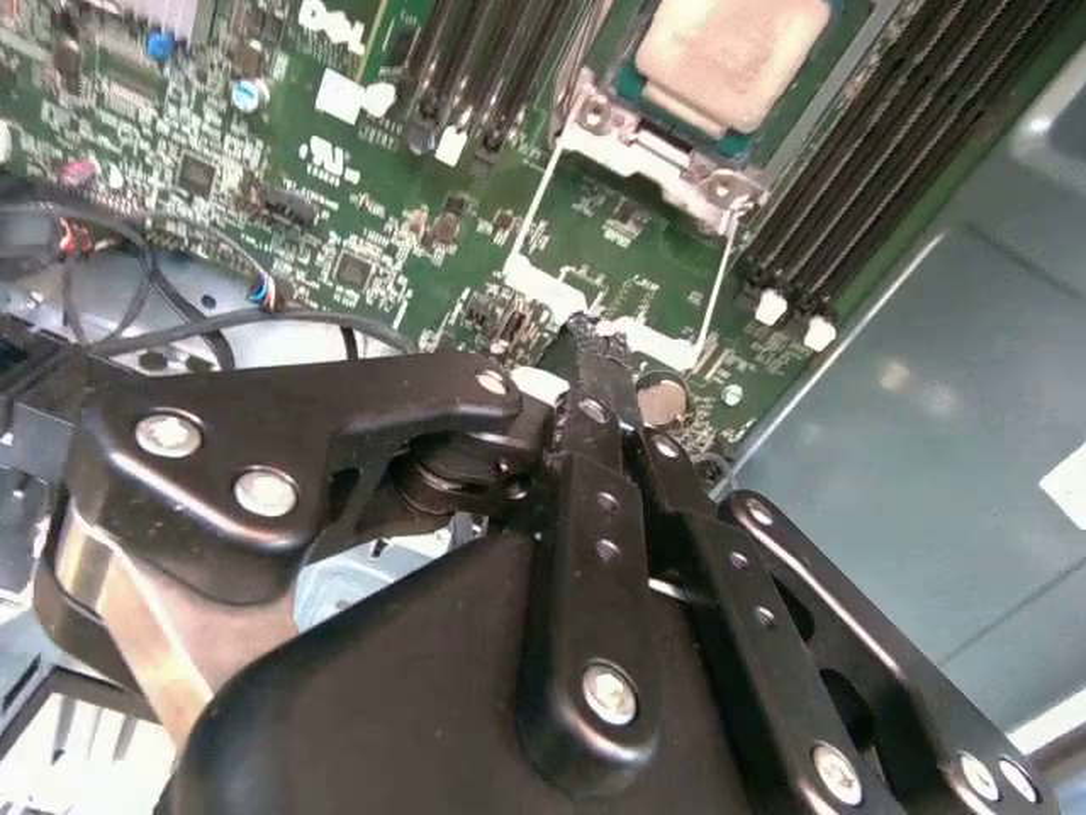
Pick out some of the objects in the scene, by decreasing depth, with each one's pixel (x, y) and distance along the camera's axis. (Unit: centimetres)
- green circuit board: [419, 245]; 23.2 cm
- black memory slot: [796, 204]; 21.6 cm
- black memory slot: [910, 124]; 20.3 cm
- black memory slot: [516, 92]; 20.2 cm
- black memory slot: [978, 111]; 19.8 cm
- black memory slot: [912, 84]; 19.6 cm
- black memory slot: [423, 60]; 19.5 cm
- black memory slot: [481, 48]; 19.5 cm
- black memory slot: [969, 78]; 19.4 cm
- black memory slot: [515, 29]; 19.3 cm
- black memory slot: [452, 26]; 19.1 cm

